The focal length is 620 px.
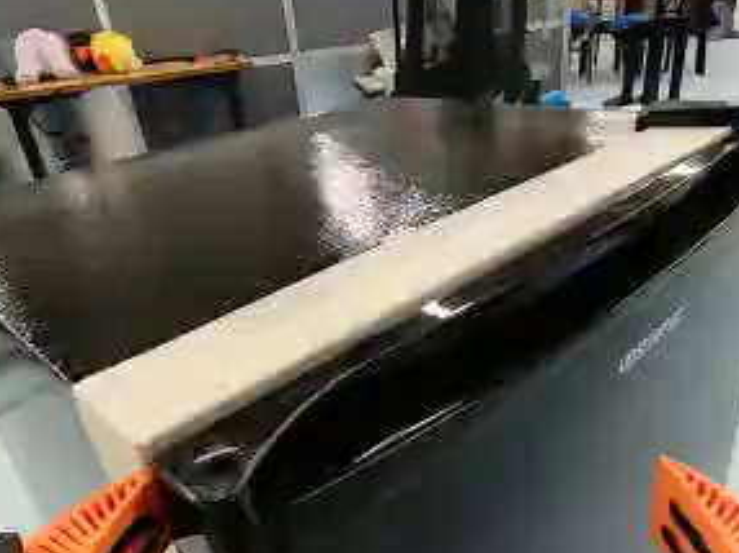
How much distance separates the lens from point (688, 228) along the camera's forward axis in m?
0.294

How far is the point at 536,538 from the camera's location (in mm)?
247

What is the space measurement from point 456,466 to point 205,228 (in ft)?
0.567

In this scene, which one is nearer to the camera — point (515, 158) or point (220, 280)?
point (220, 280)

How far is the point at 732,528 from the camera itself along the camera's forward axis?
0.131 meters

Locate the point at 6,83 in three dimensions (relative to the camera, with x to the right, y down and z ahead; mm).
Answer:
(-1391, -728, 2536)

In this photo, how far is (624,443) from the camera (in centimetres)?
29.3

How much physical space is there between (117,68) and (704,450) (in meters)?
2.667

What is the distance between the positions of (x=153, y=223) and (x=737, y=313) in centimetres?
35.1

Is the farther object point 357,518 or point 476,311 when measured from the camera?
point 476,311

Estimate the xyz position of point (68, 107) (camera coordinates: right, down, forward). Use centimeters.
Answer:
(-138.0, -76.6, 301.9)

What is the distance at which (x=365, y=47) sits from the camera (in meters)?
3.319

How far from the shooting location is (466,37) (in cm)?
181.2

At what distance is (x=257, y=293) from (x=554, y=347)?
0.359ft

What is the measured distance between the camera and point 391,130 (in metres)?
0.476

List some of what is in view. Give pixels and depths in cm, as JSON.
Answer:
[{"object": "fridge", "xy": [262, 215], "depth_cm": 31.1}]

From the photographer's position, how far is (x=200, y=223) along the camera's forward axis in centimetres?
30.9
